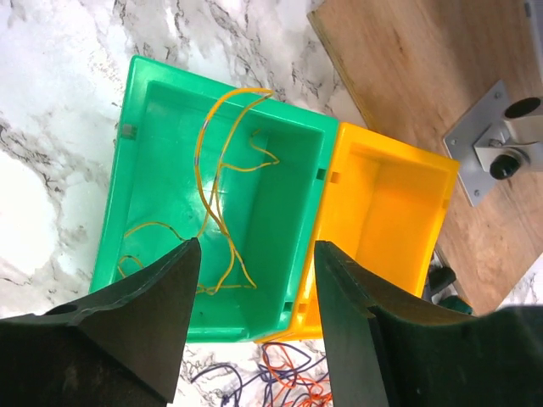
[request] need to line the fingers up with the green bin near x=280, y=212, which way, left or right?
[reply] Right
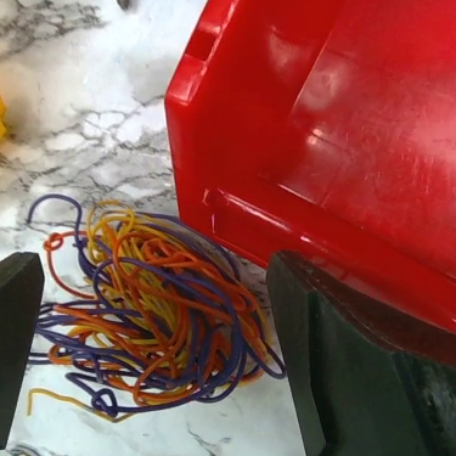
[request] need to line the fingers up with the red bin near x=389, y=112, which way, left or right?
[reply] Right
